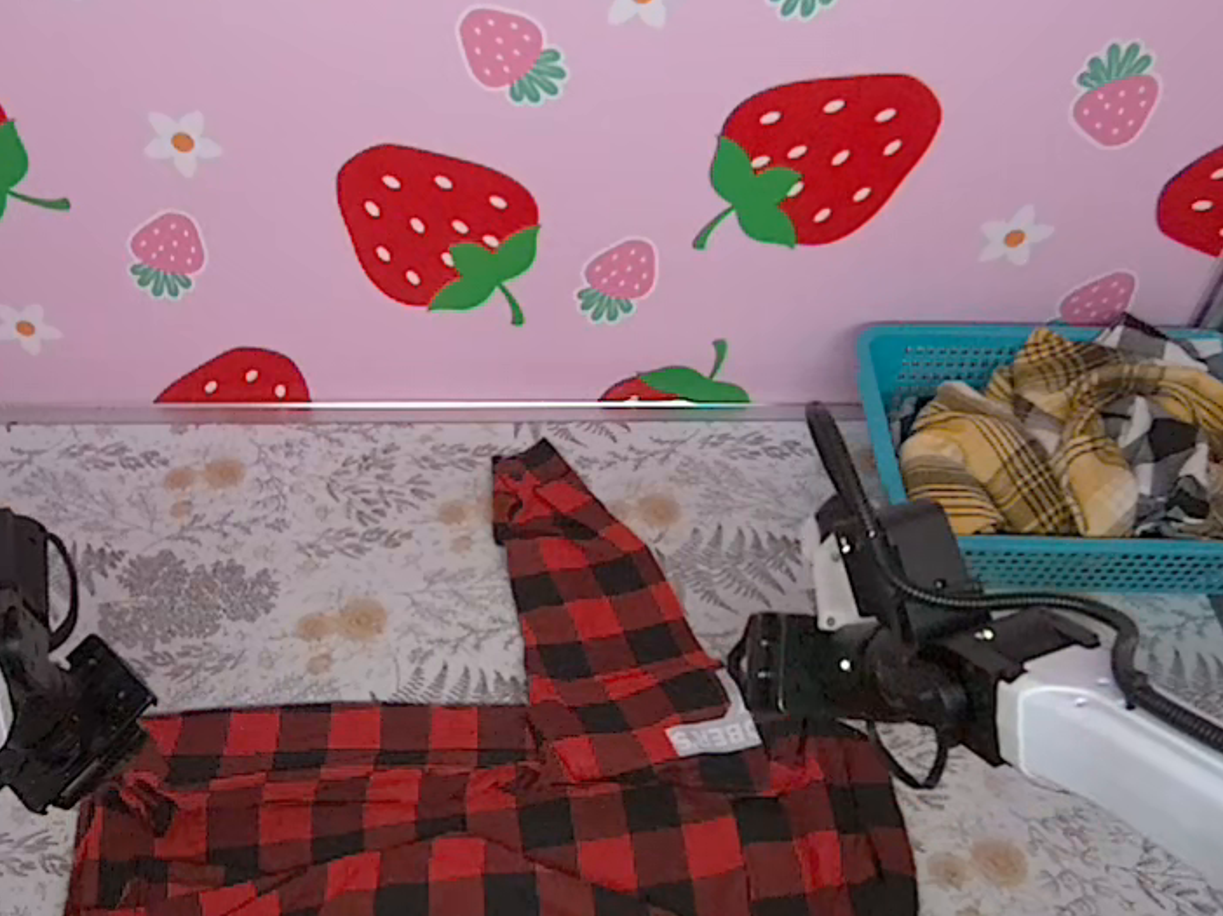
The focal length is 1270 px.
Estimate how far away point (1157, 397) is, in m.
1.096
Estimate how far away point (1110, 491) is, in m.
1.040
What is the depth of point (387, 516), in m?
1.158
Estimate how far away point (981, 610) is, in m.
0.721
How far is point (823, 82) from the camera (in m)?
0.986
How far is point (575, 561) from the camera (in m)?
1.134
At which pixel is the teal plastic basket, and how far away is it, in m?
(1110, 457), 1.069 m
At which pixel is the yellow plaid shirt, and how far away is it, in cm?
(1068, 441), 107.7 cm
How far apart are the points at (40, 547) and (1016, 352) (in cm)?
86.7
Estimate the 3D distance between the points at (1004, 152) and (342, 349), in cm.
60.9
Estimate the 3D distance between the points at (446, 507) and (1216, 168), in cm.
72.2
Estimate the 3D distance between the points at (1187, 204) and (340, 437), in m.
0.779
